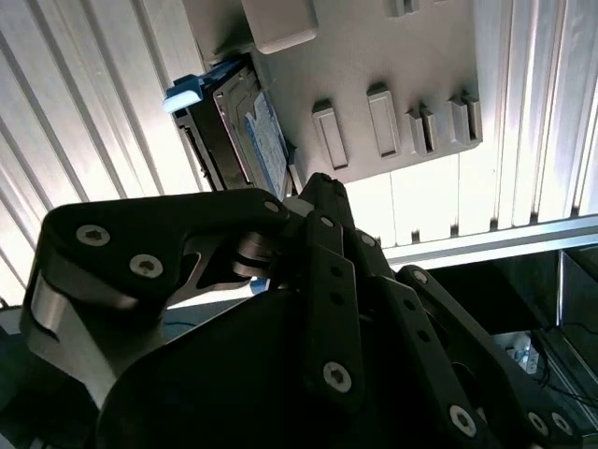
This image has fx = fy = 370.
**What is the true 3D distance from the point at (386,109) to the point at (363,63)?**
0.041 m

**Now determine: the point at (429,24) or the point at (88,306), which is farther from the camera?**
the point at (429,24)

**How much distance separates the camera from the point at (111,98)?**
0.316 m

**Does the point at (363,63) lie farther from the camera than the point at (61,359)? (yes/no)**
yes

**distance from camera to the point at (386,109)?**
0.303 m

